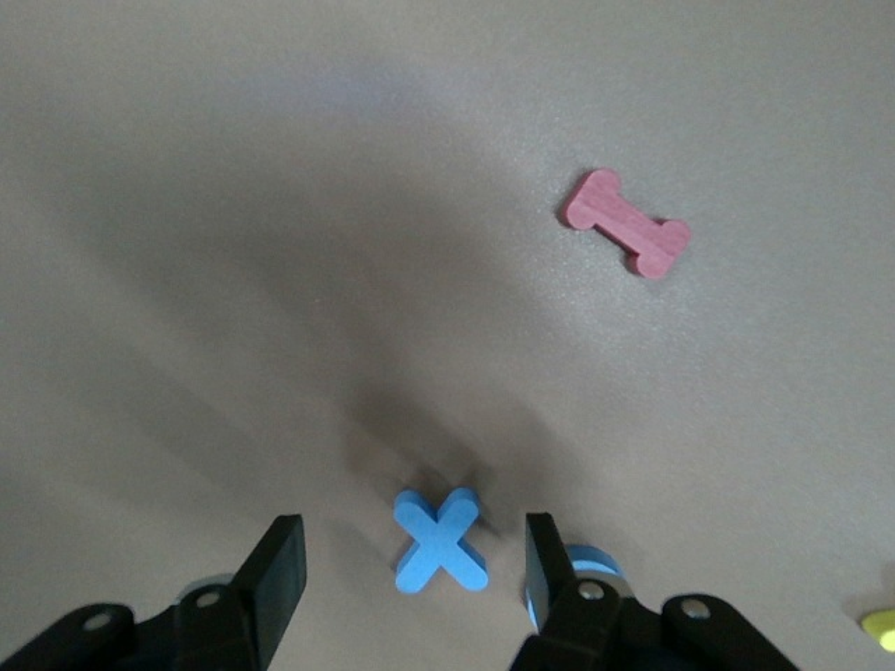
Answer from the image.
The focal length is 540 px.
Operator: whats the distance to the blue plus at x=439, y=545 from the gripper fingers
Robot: 0.8cm.
